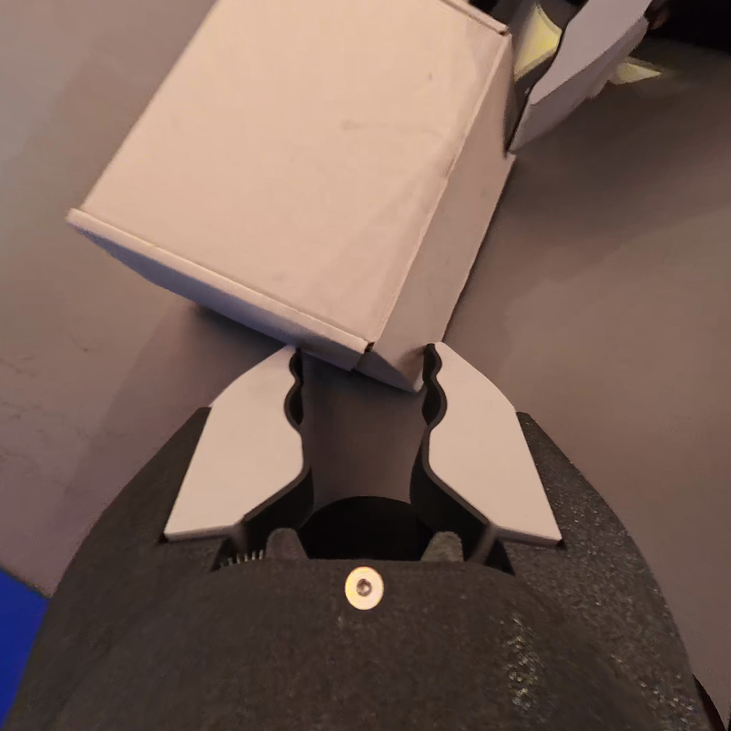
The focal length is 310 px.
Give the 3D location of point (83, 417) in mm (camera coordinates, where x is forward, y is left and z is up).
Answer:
(158, 141, -26)

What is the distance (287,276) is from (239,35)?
0.10 metres

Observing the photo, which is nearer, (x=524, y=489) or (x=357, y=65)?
(x=524, y=489)

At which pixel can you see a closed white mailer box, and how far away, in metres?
(297, 156), 0.116 metres

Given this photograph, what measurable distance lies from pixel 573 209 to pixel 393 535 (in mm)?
194

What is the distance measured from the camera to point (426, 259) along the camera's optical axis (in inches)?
4.79

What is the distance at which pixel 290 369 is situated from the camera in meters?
0.11

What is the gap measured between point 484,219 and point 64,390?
0.760ft

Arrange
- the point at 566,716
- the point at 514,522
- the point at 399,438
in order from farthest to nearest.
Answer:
the point at 399,438
the point at 514,522
the point at 566,716

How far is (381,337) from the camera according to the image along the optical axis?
110 millimetres

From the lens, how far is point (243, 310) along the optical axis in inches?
4.69

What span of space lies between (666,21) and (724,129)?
0.254 ft

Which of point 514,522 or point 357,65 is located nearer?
point 514,522

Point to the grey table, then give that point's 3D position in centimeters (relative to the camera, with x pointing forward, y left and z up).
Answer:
(601, 277), at (16.5, -12.5, 4.7)

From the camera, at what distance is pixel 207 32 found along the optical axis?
12.1 cm

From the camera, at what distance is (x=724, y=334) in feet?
0.52

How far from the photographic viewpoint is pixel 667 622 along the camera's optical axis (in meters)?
0.05

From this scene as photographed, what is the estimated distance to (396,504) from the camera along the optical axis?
0.14m

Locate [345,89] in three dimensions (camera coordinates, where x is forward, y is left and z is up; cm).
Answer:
(12.2, 0.8, 10.7)
